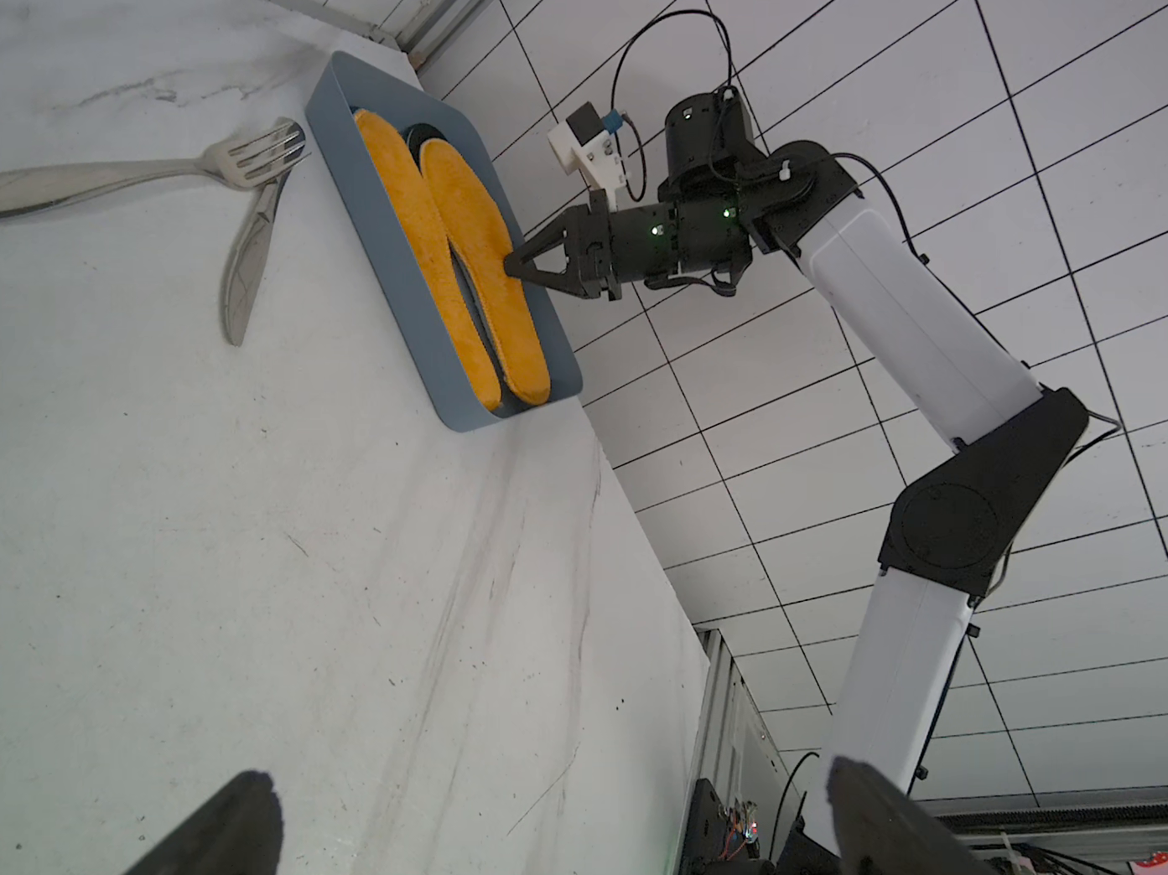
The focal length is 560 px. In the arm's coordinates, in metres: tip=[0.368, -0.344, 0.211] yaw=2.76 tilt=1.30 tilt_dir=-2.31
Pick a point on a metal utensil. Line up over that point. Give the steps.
Metal utensil: at (240, 161)
Where the gripper would land: (90, 862)
Error right in the picture: about -0.067 m (measured in the arm's xy plane; from this camera angle, the point appears right of the landing spot)
Error up in the picture: about 0.325 m
Picture right, in the arm's axes = (cos(yaw), sin(yaw)) = (cos(2.76), sin(2.76)) = (-0.928, 0.372)
Picture up, in the arm's axes = (-sin(yaw), cos(yaw)) = (-0.372, -0.928)
Move = error right * picture right + error up * picture up = -0.067 * (-0.928, 0.372) + 0.325 * (-0.372, -0.928) = (-0.059, -0.327) m
Goal = tip + move = (0.368, -0.344) + (-0.059, -0.327) = (0.309, -0.671) m
Length of the move = sqrt((-0.059)^2 + (-0.327)^2) = 0.332 m
Lined up to begin with (within 0.02 m)? 0.332 >= 0.02, so no
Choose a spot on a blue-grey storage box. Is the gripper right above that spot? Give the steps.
Blue-grey storage box: at (357, 185)
Where the gripper would land: (90, 862)
Error right in the picture: about -0.005 m (measured in the arm's xy plane; from this camera angle, the point appears right of the landing spot)
Error up in the picture: about 0.369 m
Picture right, in the arm's axes = (cos(yaw), sin(yaw)) = (cos(2.76), sin(2.76)) = (-0.928, 0.372)
Picture up, in the arm's axes = (-sin(yaw), cos(yaw)) = (-0.372, -0.928)
Move = error right * picture right + error up * picture up = -0.005 * (-0.928, 0.372) + 0.369 * (-0.372, -0.928) = (-0.133, -0.344) m
Goal = tip + move = (0.368, -0.344) + (-0.133, -0.344) = (0.235, -0.688) m
Length of the move = sqrt((-0.133)^2 + (-0.344)^2) = 0.369 m
Lined up (within 0.02 m)? 0.369 >= 0.02, so no
